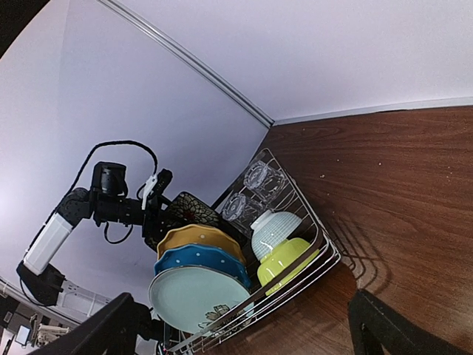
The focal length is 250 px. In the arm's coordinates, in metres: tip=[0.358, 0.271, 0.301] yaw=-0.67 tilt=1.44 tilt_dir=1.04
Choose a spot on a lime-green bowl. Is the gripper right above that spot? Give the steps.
Lime-green bowl: pixel (291, 249)
Where the gripper would land: (415, 350)
Error right in the picture ≈ -0.092 m
Error up in the picture ≈ 0.184 m
Picture right, in the arm's axes = (cos(yaw), sin(yaw)) = (cos(-0.67), sin(-0.67)) = (0.784, -0.621)
Picture up, in the arm's axes = (-sin(yaw), cos(yaw)) = (0.621, 0.784)
Move = error right · picture right + error up · picture up = -0.092 · (0.784, -0.621) + 0.184 · (0.621, 0.784) = (0.042, 0.201) m
Target = tip + move = (0.358, 0.271) + (0.042, 0.201) = (0.400, 0.472) m
Distance to move = √(0.042² + 0.201²) = 0.205 m
Lined up (within 0.02 m)? 0.205 ≥ 0.02, so no
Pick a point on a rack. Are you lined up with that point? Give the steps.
Rack: pixel (237, 319)
Where the gripper would land: (415, 350)
Error right in the picture ≈ -0.247 m
Error up in the picture ≈ 0.133 m
Picture right, in the arm's axes = (cos(yaw), sin(yaw)) = (cos(-0.67), sin(-0.67)) = (0.784, -0.621)
Picture up, in the arm's axes = (-sin(yaw), cos(yaw)) = (0.621, 0.784)
Move = error right · picture right + error up · picture up = -0.247 · (0.784, -0.621) + 0.133 · (0.621, 0.784) = (-0.111, 0.258) m
Target = tip + move = (0.358, 0.271) + (-0.111, 0.258) = (0.247, 0.529) m
Distance to move = √((-0.111)² + 0.258²) = 0.281 m
Lined up (within 0.02 m)? 0.281 ≥ 0.02, so no
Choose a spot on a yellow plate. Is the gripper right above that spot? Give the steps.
Yellow plate: pixel (193, 233)
Where the gripper would land: (415, 350)
Error right in the picture ≈ -0.267 m
Error up in the picture ≈ 0.292 m
Picture right, in the arm's axes = (cos(yaw), sin(yaw)) = (cos(-0.67), sin(-0.67)) = (0.784, -0.621)
Picture up, in the arm's axes = (-sin(yaw), cos(yaw)) = (0.621, 0.784)
Move = error right · picture right + error up · picture up = -0.267 · (0.784, -0.621) + 0.292 · (0.621, 0.784) = (-0.028, 0.395) m
Target = tip + move = (0.358, 0.271) + (-0.028, 0.395) = (0.330, 0.666) m
Distance to move = √((-0.028)² + 0.395²) = 0.396 m
Lined up (within 0.02 m)? 0.396 ≥ 0.02, so no
